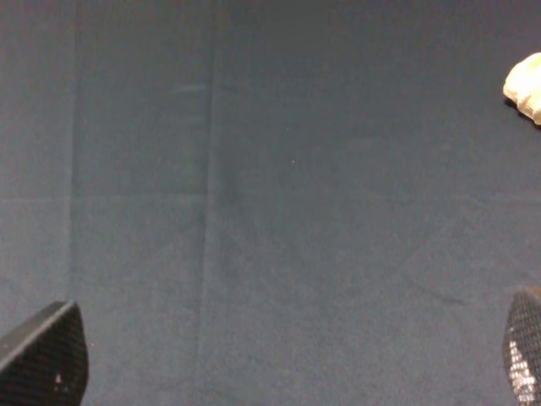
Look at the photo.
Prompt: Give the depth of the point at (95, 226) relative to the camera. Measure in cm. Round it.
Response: 42 centimetres

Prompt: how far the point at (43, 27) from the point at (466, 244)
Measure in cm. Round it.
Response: 46 centimetres

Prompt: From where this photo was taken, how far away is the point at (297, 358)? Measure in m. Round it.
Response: 0.35 metres

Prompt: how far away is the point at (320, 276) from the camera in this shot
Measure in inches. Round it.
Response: 15 inches

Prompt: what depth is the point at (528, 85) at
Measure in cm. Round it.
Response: 47 centimetres

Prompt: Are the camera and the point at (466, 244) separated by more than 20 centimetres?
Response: Yes

